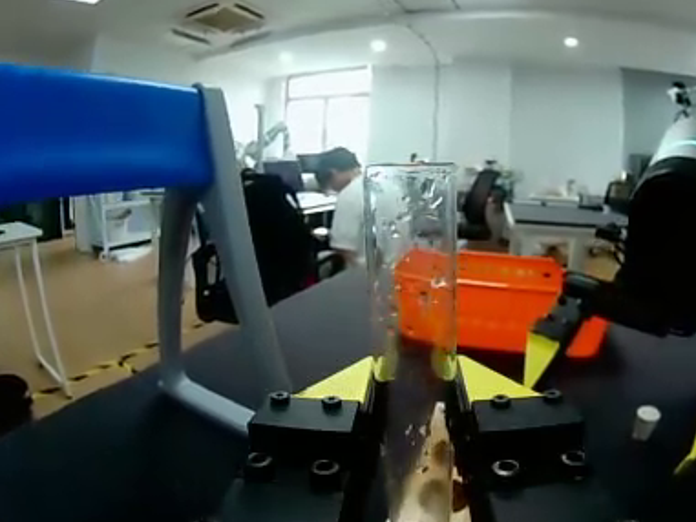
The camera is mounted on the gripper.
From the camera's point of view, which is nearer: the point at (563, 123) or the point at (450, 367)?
the point at (450, 367)

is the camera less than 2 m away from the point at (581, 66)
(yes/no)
no

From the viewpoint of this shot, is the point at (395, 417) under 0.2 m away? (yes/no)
yes

